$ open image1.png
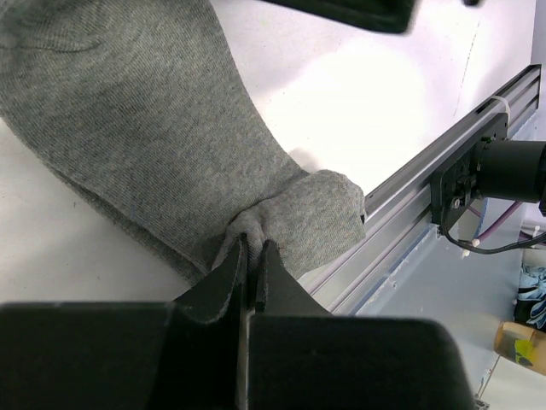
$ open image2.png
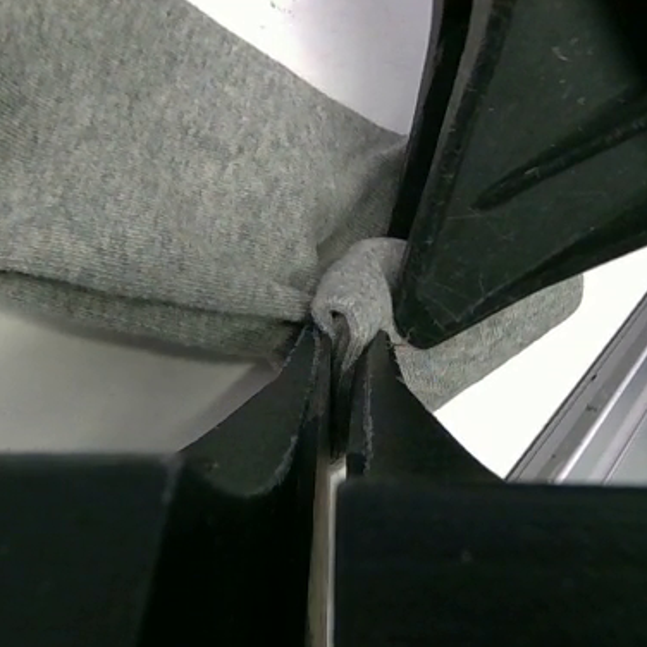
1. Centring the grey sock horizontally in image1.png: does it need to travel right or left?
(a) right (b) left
a
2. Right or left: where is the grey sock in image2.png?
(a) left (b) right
a
